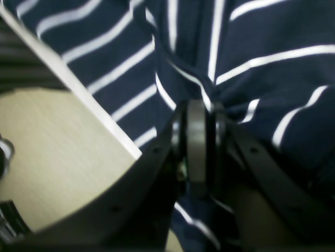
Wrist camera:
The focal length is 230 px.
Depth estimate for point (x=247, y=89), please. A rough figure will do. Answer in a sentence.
The distance between the lens and point (x=247, y=89) is 12cm.

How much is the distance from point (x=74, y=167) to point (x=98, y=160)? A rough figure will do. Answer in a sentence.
The vector from point (x=74, y=167) to point (x=98, y=160) has a length of 15cm.

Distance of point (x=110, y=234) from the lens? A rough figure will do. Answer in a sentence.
The depth of point (x=110, y=234) is 5cm.

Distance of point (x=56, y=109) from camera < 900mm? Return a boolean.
False

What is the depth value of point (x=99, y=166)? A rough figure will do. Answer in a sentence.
The z-distance from the camera to point (x=99, y=166) is 112cm.

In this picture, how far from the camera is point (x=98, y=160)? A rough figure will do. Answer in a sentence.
Point (x=98, y=160) is at a depth of 112cm.

